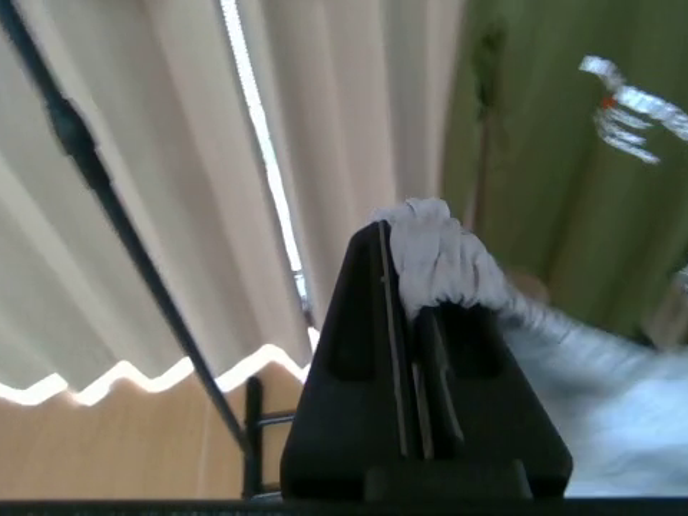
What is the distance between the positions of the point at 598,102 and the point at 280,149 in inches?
17.75

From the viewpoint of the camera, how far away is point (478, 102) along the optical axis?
61.4 centimetres

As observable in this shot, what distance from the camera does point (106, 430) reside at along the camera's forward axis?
45.31 inches

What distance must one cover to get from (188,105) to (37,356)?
747 millimetres

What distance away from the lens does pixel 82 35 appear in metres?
0.609

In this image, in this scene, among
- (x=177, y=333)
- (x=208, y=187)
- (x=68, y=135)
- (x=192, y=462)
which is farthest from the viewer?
(x=192, y=462)

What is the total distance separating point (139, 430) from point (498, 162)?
102.1cm

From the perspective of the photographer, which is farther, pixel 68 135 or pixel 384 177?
pixel 384 177

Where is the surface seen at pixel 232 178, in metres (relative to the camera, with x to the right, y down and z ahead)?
(-0.189, -0.136, 0.807)

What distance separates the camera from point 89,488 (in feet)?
3.481

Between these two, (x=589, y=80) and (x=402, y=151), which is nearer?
(x=589, y=80)

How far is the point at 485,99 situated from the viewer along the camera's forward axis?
606 mm

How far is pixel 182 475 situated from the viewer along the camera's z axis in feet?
3.468

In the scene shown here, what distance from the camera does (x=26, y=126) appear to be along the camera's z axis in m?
0.696

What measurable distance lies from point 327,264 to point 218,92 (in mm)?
406

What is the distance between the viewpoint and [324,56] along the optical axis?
0.697 meters

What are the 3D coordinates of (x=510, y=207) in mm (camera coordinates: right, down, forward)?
(248, -76, 692)

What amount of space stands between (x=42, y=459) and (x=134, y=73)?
948mm

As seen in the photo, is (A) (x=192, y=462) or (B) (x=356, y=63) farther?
(A) (x=192, y=462)

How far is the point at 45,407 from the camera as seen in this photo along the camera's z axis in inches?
47.50

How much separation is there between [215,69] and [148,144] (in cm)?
17.5

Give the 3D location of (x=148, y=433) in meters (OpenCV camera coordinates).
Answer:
(-0.467, 0.419, 1.134)

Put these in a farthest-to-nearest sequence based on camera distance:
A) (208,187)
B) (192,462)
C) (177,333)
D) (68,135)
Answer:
(192,462) → (208,187) → (177,333) → (68,135)
